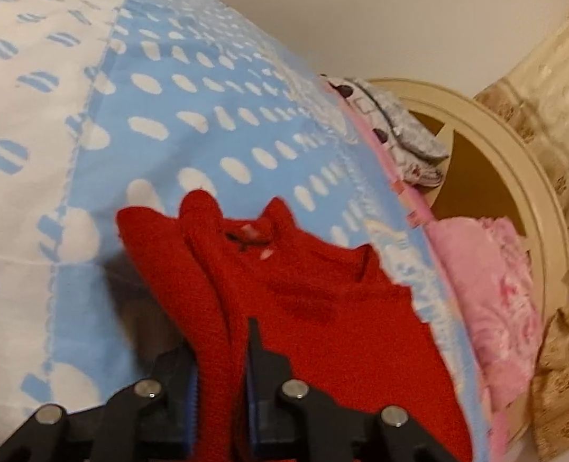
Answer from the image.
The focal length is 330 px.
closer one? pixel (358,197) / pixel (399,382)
Should be pixel (399,382).
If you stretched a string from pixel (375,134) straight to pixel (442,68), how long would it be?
I'd say 26.9 inches.
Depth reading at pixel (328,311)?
About 9.0 inches.
